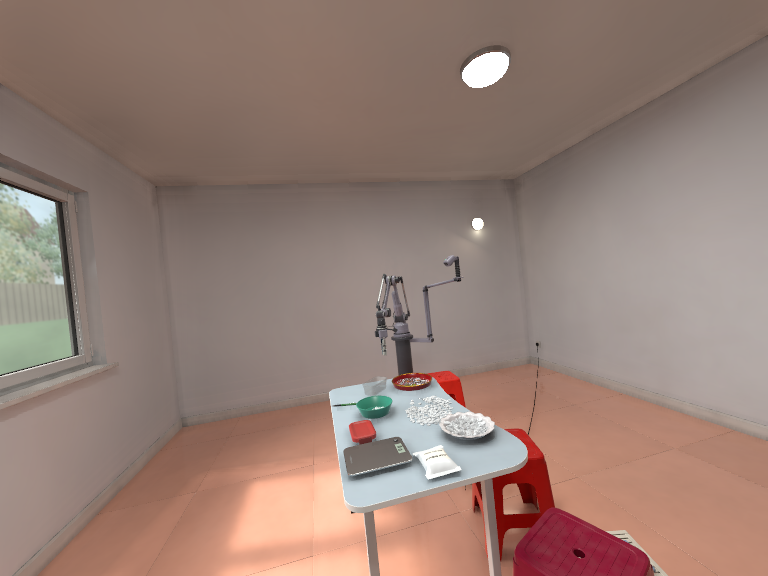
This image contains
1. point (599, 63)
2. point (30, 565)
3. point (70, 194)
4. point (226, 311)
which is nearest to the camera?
point (30, 565)

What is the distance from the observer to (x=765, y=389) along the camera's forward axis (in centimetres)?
199.6

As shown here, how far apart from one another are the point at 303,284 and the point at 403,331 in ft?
5.70

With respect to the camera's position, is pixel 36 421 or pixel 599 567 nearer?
pixel 599 567

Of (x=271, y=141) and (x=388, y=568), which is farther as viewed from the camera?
(x=271, y=141)

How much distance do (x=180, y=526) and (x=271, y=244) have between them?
8.359 ft

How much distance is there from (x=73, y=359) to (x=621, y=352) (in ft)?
14.78

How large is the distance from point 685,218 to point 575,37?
65.50 inches

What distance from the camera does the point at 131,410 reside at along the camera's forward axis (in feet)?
7.93

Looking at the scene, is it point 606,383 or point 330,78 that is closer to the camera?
point 330,78

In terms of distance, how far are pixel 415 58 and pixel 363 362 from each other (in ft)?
9.84

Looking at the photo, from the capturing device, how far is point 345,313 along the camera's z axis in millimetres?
3623

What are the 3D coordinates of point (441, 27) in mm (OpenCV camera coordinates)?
(298, -1349, 1542)

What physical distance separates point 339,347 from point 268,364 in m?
0.82

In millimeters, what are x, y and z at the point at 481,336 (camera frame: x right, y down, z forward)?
(1321, 657, 4034)

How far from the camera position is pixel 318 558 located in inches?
57.54

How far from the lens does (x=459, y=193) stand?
398.9 centimetres

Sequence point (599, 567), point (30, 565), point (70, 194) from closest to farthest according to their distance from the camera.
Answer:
point (599, 567) → point (30, 565) → point (70, 194)

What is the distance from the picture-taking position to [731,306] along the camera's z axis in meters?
2.12

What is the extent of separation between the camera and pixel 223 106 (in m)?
1.99

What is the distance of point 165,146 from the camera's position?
2.42 meters

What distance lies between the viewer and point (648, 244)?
259.7 centimetres

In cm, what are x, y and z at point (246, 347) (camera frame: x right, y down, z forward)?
(-155.4, 67.3, 336.5)
